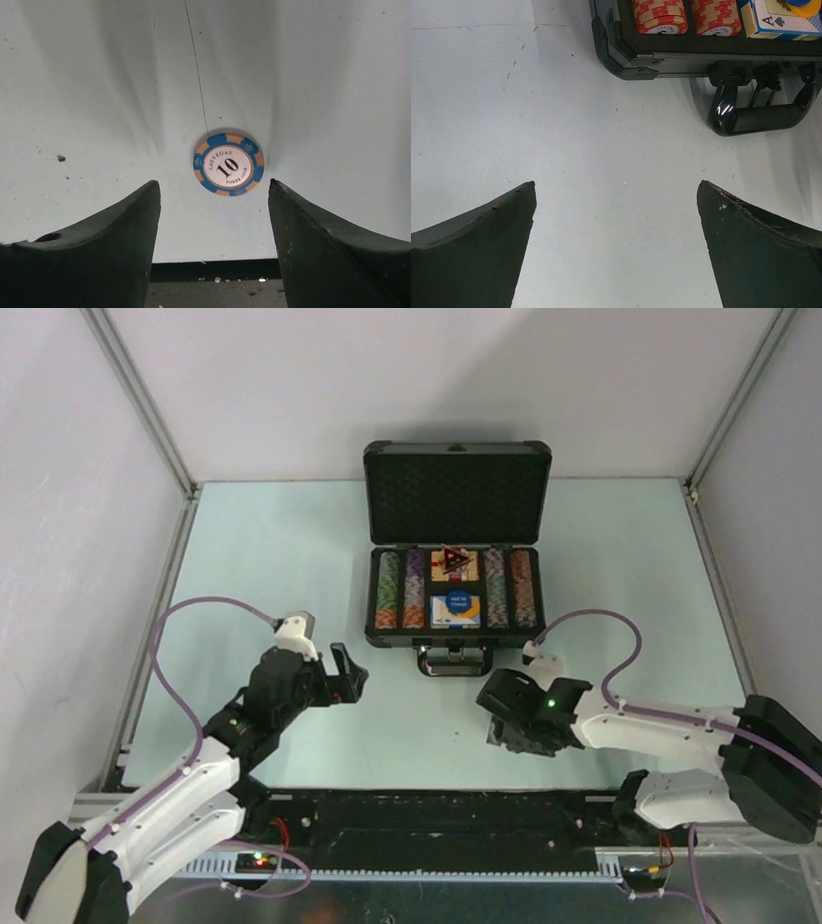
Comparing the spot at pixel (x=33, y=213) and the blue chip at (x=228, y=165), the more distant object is the spot at pixel (x=33, y=213).
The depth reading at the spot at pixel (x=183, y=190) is 0.17m.
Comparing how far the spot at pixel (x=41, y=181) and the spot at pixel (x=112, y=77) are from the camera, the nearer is the spot at pixel (x=112, y=77).
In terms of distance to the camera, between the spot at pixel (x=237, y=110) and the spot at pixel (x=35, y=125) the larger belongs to the spot at pixel (x=35, y=125).
